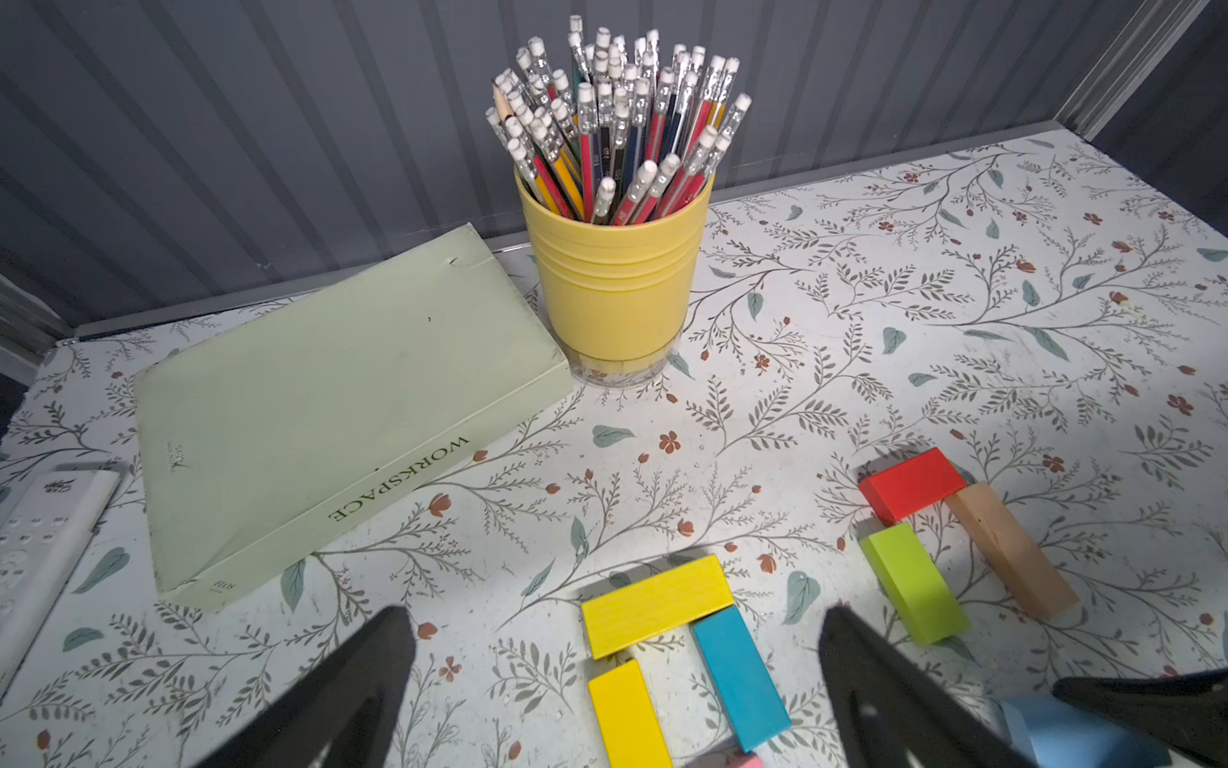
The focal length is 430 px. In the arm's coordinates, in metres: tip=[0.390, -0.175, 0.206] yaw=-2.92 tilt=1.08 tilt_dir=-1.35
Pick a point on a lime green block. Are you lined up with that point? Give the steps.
Lime green block: at (931, 614)
Where the gripper would land if lowered vertically: (613, 672)
Offset right in the image ≈ 0.187 m
Offset up in the image ≈ 0.026 m
Image right, in the arm's axes = (cos(yaw), sin(yaw)) = (cos(-2.92), sin(-2.92)) = (-0.976, -0.220)
Image up, in the arm's axes = (-sin(yaw), cos(yaw)) = (0.220, -0.976)
Move = offset right × image right + offset up × image up = 0.187 × (-0.976, -0.220) + 0.026 × (0.220, -0.976) = (-0.177, -0.067) m
Goal = tip + move = (0.390, -0.175) + (-0.177, -0.067) = (0.213, -0.242) m
Distance to move = √((-0.177)² + (-0.067)²) = 0.189 m
Lined up (within 0.02 m)? 0.189 ≥ 0.02, so no
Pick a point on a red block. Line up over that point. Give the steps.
Red block: at (910, 486)
Where the gripper would land if lowered vertically: (613, 672)
Offset right in the image ≈ 0.202 m
Offset up in the image ≈ 0.099 m
Image right, in the arm's axes = (cos(yaw), sin(yaw)) = (cos(-2.92), sin(-2.92)) = (-0.976, -0.220)
Image up, in the arm's axes = (-sin(yaw), cos(yaw)) = (0.220, -0.976)
Move = offset right × image right + offset up × image up = 0.202 × (-0.976, -0.220) + 0.099 × (0.220, -0.976) = (-0.175, -0.141) m
Goal = tip + move = (0.390, -0.175) + (-0.175, -0.141) = (0.215, -0.316) m
Distance to move = √((-0.175)² + (-0.141)²) = 0.225 m
Lined up already (within 0.02 m)? 0.225 ≥ 0.02, so no
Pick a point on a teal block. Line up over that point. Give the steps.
Teal block: at (756, 710)
Where the gripper would land if lowered vertically: (613, 672)
Offset right in the image ≈ 0.077 m
Offset up in the image ≈ -0.016 m
Image right, in the arm's axes = (cos(yaw), sin(yaw)) = (cos(-2.92), sin(-2.92)) = (-0.976, -0.220)
Image up, in the arm's axes = (-sin(yaw), cos(yaw)) = (0.220, -0.976)
Move = offset right × image right + offset up × image up = 0.077 × (-0.976, -0.220) + (-0.016) × (0.220, -0.976) = (-0.079, -0.001) m
Goal = tip + move = (0.390, -0.175) + (-0.079, -0.001) = (0.311, -0.176) m
Distance to move = √((-0.079)² + (-0.001)²) = 0.079 m
Lined up already (within 0.02 m)? 0.079 ≥ 0.02, so no
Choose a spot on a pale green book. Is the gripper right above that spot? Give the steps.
Pale green book: at (309, 414)
Where the gripper would land if lowered vertically: (613, 672)
Offset right in the image ≈ -0.212 m
Offset up in the image ≈ 0.142 m
Image right, in the arm's axes = (cos(yaw), sin(yaw)) = (cos(-2.92), sin(-2.92)) = (-0.976, -0.220)
Image up, in the arm's axes = (-sin(yaw), cos(yaw)) = (0.220, -0.976)
Move = offset right × image right + offset up × image up = -0.212 × (-0.976, -0.220) + 0.142 × (0.220, -0.976) = (0.238, -0.092) m
Goal = tip + move = (0.390, -0.175) + (0.238, -0.092) = (0.628, -0.267) m
Distance to move = √(0.238² + (-0.092)²) = 0.255 m
Lined up (within 0.02 m)? 0.255 ≥ 0.02, so no
